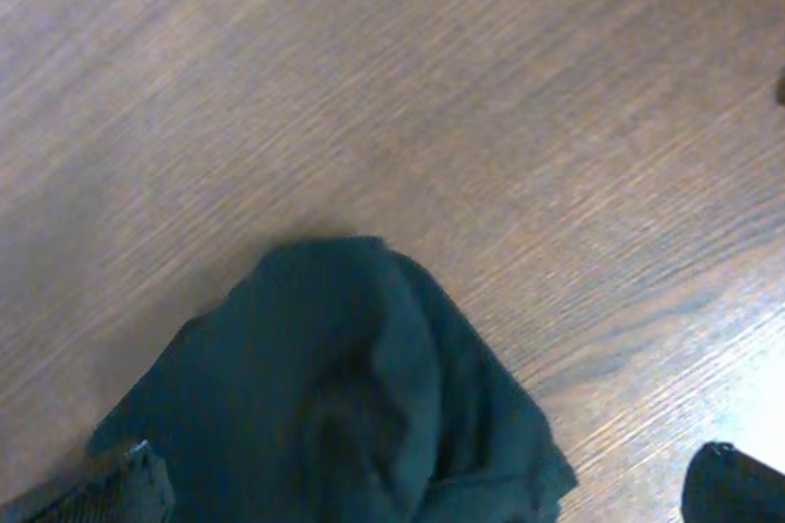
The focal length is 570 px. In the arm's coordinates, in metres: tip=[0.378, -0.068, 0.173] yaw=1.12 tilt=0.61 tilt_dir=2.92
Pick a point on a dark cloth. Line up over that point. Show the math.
Dark cloth: pixel (344, 426)
Going straight down, the gripper lands at: (479, 402)
Error right in the picture ≈ -0.052 m
Error up in the picture ≈ -0.008 m
Picture right, in the arm's axes = (cos(yaw), sin(yaw)) = (cos(1.12), sin(1.12)) = (0.436, 0.900)
Picture up, in the arm's axes = (-sin(yaw), cos(yaw)) = (-0.900, 0.436)
Move = error right × picture right + error up × picture up = -0.052 × (0.436, 0.900) + (-0.008) × (-0.900, 0.436) = (-0.015, -0.050) m
New position = tip + move = (0.378, -0.068) + (-0.015, -0.050) = (0.363, -0.118) m
Distance to move = √((-0.015)² + (-0.050)²) = 0.052 m
Lined up to begin with (within 0.02 m)? 0.052 ≥ 0.02, so no
